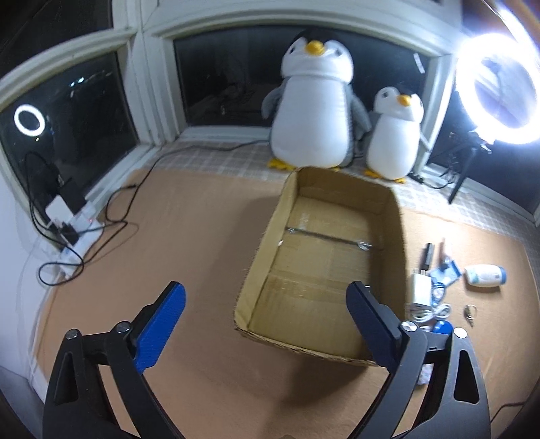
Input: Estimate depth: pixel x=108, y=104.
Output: Approx. 341 millimetres.
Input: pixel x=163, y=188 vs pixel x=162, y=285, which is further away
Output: Pixel x=163, y=188.
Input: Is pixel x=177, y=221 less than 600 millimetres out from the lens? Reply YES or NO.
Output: YES.
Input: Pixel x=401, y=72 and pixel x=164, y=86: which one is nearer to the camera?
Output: Pixel x=401, y=72.
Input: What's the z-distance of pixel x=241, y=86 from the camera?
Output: Approx. 441 millimetres.
